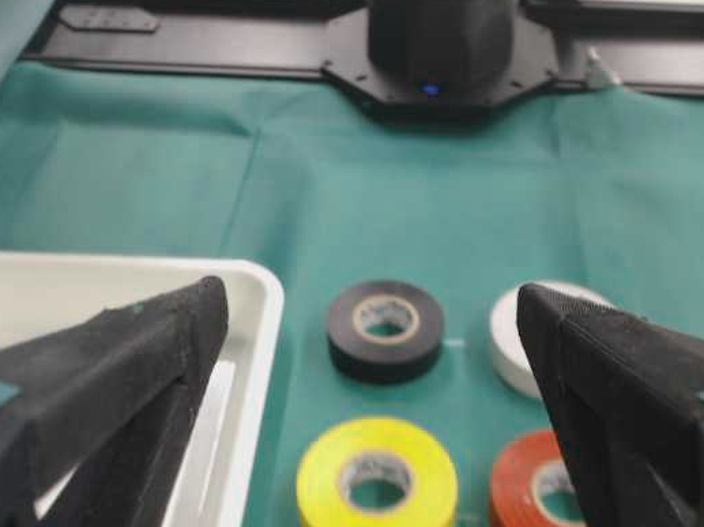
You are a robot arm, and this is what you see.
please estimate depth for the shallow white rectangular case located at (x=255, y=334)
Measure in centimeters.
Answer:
49.3
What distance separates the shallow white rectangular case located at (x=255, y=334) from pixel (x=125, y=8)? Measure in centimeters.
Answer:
51.7
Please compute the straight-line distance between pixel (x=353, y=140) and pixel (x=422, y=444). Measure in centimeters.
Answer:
31.3
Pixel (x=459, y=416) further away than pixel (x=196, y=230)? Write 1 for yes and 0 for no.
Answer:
0
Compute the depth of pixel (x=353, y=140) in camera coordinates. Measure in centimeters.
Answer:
67.6
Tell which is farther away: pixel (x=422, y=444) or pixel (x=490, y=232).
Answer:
pixel (x=490, y=232)
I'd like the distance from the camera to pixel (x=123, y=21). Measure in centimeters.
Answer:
85.5
